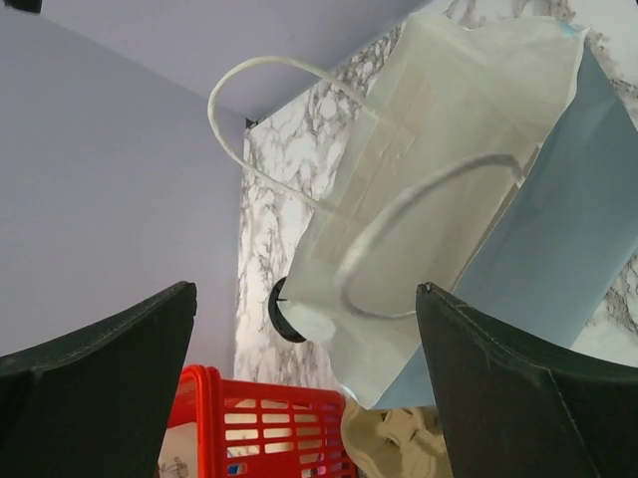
1. how far is pixel (325, 27) from pixel (375, 460) in real life
In centimetres, please. Number only.
68.5
2. Between pixel (129, 430) and pixel (325, 27), which is at greater depth?
pixel (325, 27)
3. How much farther into the scene does pixel (166, 28) lie than pixel (375, 460) (centimetres)? Number only.
25.7
4. what is distance of pixel (278, 211) to the camera
In centimetres, please. Number only.
75.9
